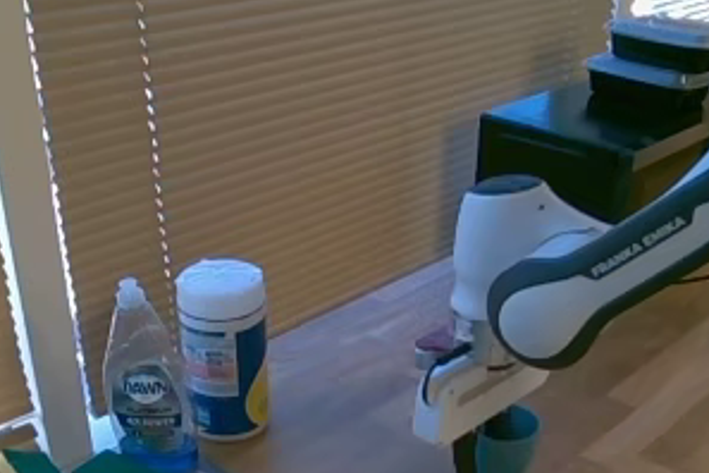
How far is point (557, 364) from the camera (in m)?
0.829
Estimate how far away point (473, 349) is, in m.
0.963
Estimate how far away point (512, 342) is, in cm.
83.3
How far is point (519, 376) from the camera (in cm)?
102.8
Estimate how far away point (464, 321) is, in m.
0.957
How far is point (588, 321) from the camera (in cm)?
79.5
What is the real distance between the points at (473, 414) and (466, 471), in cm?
8.8
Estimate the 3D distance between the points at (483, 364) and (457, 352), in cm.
3.5
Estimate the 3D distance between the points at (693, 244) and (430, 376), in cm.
28.6
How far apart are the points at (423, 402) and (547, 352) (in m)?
0.175
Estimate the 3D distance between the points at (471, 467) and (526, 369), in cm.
12.1
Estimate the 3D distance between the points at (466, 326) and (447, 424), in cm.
9.9
